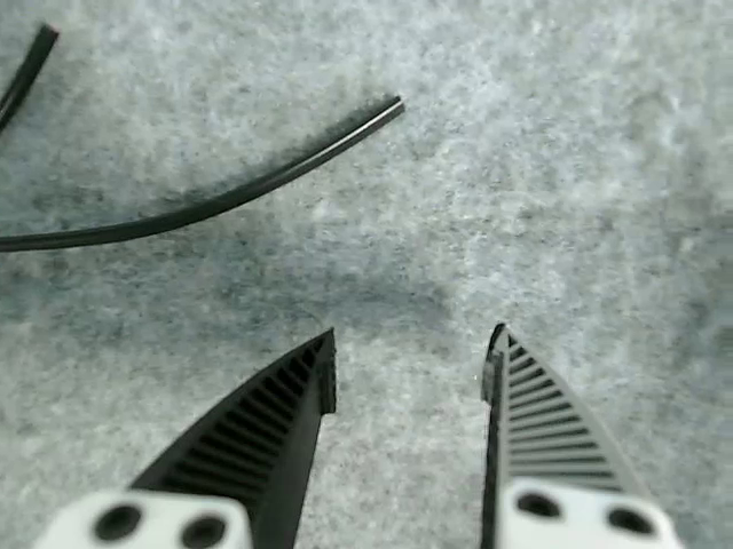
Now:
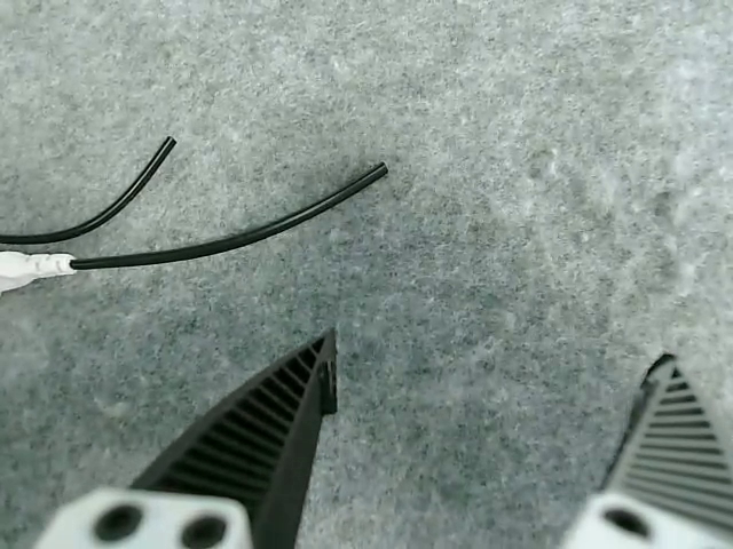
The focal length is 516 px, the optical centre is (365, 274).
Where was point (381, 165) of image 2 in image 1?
[397, 100]
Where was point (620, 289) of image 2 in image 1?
[714, 320]
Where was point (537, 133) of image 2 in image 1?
[648, 59]
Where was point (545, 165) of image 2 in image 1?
[650, 117]
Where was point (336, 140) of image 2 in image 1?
[324, 45]
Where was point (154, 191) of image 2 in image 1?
[35, 118]
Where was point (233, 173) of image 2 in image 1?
[158, 94]
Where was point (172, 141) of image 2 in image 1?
[54, 29]
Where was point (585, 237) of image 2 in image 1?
[685, 240]
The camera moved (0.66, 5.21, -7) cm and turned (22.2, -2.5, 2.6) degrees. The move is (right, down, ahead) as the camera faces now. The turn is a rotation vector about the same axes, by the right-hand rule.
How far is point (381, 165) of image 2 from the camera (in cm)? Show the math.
Match in image 1: (397, 100)
Lens distortion: small
Without the rotation = (397, 100) rotated by (-22.2, 2.5, -2.6) degrees = (415, 304)
Shift in y = 304 - 165 = 139 px
Pixels from centre = 304 - 274 = 30 px
Depth = (focal length * move down - pixels from centre * move ahead) / shift = (516 * 5.21 - 30 * (-7)) / 139 = (2688.36 - (-210)) / 139 = 2898.36 / 139 = 20.9 cm
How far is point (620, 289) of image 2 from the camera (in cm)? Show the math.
Match in image 1: (714, 320)
Lens distortion: small
Without the rotation = (714, 320) rotated by (-22.2, 2.5, -2.6) degrees = (798, 526)
Shift in y = 526 - 289 = 237 px
Pixels from centre = 526 - 274 = 252 px
Depth = (focal length * move down - pixels from centre * move ahead) / shift = (516 * 5.21 - 252 * (-7)) / 237 = (2688.36 - (-1764)) / 237 = 4452.36 / 237 = 18.8 cm
